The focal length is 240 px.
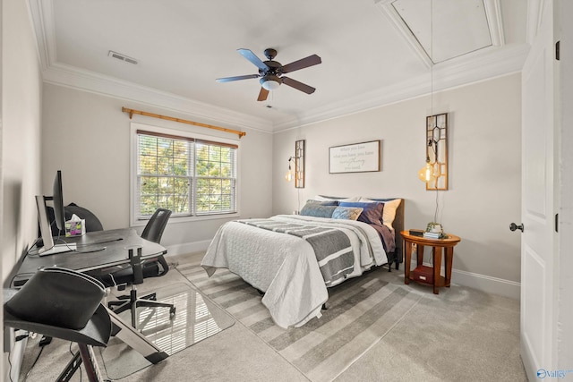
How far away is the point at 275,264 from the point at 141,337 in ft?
3.78

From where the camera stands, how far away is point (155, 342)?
1.91 m

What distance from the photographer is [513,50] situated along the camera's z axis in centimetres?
263

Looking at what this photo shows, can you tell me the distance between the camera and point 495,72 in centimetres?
282

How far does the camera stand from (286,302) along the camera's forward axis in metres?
2.10

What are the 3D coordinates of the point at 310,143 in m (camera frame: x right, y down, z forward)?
(0.48, -0.96, 4.90)

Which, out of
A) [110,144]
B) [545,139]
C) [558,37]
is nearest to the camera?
[558,37]

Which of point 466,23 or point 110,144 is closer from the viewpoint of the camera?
point 466,23

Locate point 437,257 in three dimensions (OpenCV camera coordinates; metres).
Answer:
(1.68, 0.74, 2.71)

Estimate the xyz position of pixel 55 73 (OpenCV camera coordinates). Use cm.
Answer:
(-295, -150, 311)

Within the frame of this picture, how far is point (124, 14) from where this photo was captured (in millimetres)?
2195

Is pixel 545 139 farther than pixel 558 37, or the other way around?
pixel 545 139

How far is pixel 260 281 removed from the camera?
250 centimetres

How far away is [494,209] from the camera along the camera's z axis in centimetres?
285

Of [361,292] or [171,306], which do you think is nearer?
[171,306]

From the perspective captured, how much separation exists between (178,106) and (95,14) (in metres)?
2.00

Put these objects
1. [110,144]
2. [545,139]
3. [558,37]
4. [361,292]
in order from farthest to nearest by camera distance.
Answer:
[110,144], [361,292], [545,139], [558,37]

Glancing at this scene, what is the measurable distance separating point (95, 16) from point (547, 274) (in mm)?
3769

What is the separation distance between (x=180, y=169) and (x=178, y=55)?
6.47ft

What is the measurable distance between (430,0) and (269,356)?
122 inches

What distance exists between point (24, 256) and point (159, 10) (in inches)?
89.9

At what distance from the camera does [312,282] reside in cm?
217

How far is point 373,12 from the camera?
7.09 feet
